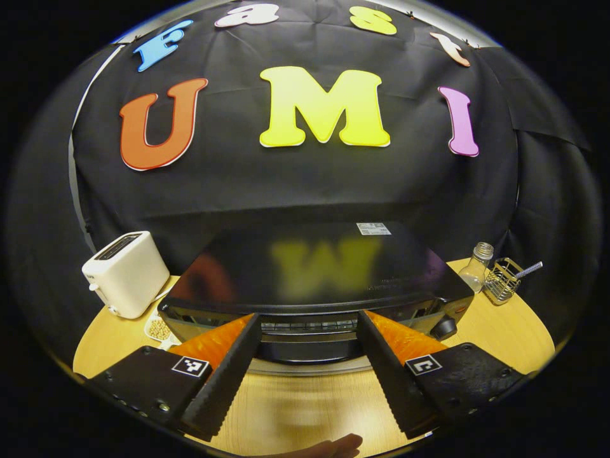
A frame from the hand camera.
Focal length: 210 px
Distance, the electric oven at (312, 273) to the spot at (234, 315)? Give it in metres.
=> 0.089 m.
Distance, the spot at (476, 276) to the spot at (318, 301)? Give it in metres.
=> 0.292 m.
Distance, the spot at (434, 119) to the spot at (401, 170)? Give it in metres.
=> 0.214 m.
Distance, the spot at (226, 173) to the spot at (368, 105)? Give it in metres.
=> 0.416 m.
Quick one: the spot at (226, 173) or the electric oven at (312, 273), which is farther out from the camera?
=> The spot at (226, 173).
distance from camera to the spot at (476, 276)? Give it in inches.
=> 9.5 in.
